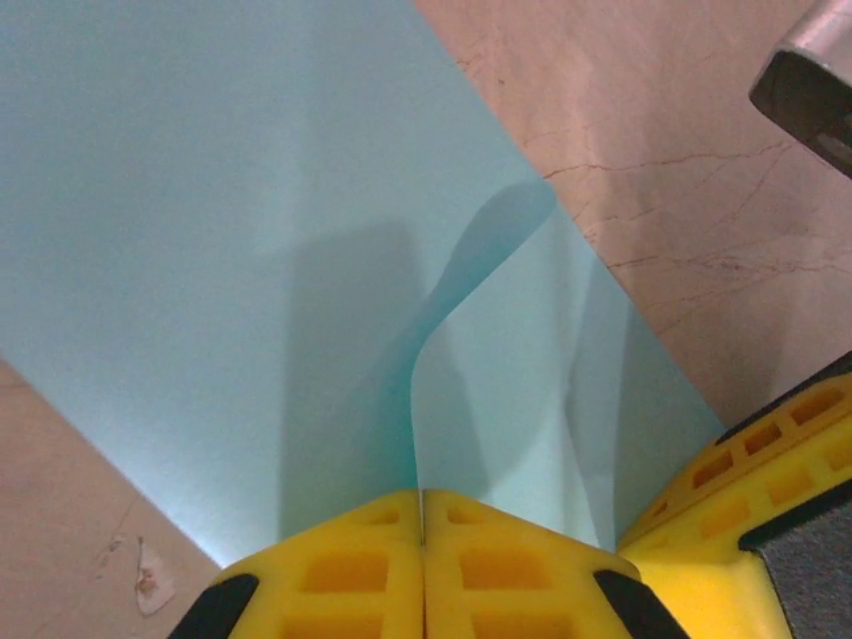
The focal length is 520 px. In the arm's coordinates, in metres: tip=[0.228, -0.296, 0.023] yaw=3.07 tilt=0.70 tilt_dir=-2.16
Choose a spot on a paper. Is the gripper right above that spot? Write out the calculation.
Paper: pixel (261, 193)
Where the gripper would land: (409, 511)
Gap right in the image ≈ -0.029 m
Gap up in the image ≈ 0.057 m
Image right, in the arm's axes = (cos(yaw), sin(yaw)) = (cos(3.07), sin(3.07)) = (-0.997, 0.072)
Image up, in the arm's axes = (-sin(yaw), cos(yaw)) = (-0.072, -0.997)
Move = gap right × image right + gap up × image up = -0.029 × (-0.997, 0.072) + 0.057 × (-0.072, -0.997) = (0.025, -0.059) m
New position = tip + move = (0.228, -0.296) + (0.025, -0.059) = (0.253, -0.355) m
Length of the move = √(0.025² + (-0.059)²) = 0.064 m
Lined up (within 0.02 m)? 0.064 ≥ 0.02, so no
